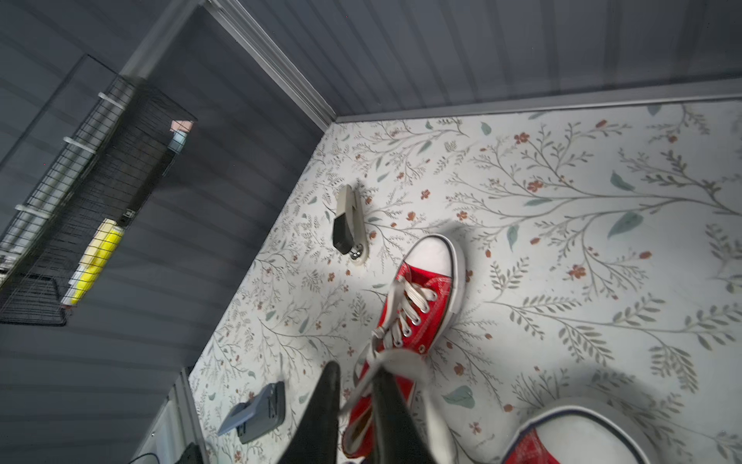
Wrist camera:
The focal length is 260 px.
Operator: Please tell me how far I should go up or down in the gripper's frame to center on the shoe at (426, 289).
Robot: 10.2 centimetres down
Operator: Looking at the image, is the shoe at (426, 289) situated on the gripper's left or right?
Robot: right
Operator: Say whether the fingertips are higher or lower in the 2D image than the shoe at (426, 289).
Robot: lower
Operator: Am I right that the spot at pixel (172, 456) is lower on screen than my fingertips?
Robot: yes
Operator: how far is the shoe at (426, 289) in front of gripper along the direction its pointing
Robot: 17.3 centimetres
